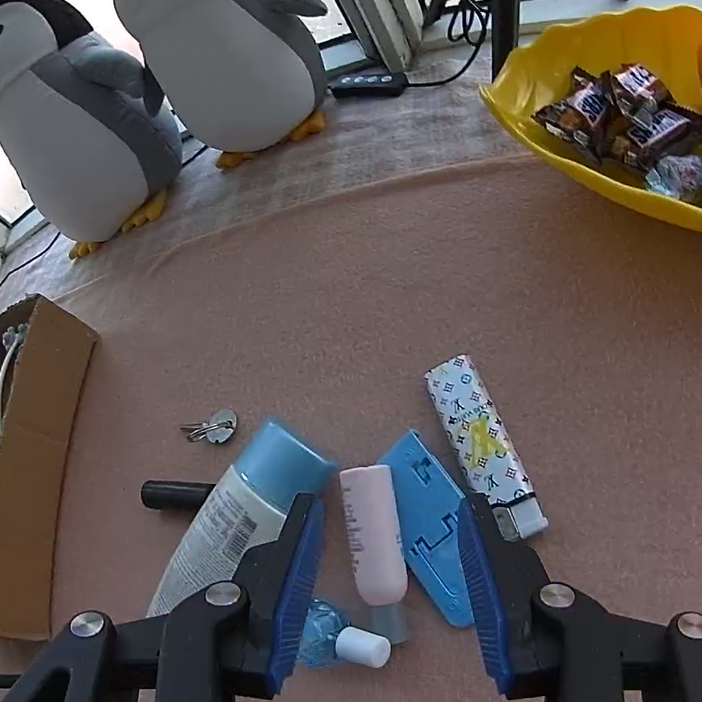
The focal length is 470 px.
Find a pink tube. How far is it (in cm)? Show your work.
Position in the image: (372, 546)
Endpoints: (352, 559), (401, 551)
Span in the image = sqrt((401 - 352)^2 + (559 - 551)^2) = 50 px
Actual span: about 1.9 cm
Depth = focal length * actual span / span in the image = 470 * 1.9 / 50 = 17.9 cm
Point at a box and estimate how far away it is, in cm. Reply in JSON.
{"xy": [19, 467], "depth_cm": 24.1}
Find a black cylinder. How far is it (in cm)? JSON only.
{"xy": [177, 495], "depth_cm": 22.3}
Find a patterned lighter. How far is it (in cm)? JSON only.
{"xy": [481, 445], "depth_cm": 18.2}
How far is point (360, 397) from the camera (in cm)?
22.1
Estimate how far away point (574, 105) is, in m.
0.199
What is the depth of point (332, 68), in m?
0.349
